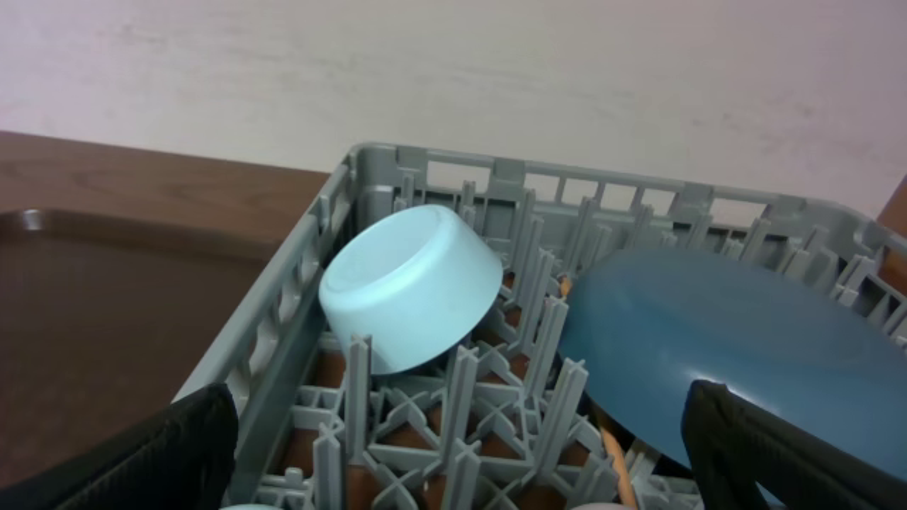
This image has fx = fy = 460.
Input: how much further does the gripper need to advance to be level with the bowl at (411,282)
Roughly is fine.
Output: 14 cm
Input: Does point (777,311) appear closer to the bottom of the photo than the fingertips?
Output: no
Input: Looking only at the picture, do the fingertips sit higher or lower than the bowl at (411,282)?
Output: lower
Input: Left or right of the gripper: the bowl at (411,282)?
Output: left
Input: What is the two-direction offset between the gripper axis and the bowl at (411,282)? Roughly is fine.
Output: left: 2 cm, down: 4 cm
